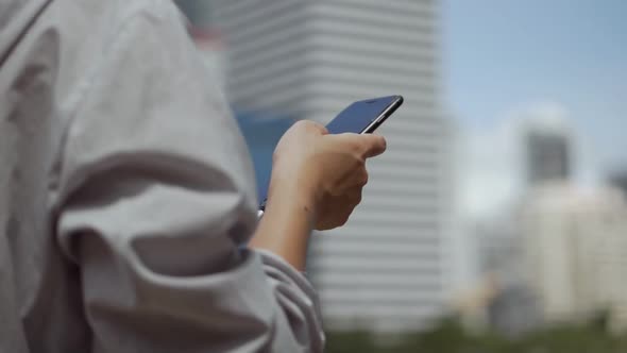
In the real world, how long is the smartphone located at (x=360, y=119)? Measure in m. Approximately 0.14 m.
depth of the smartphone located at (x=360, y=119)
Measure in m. Approximately 1.23 m.
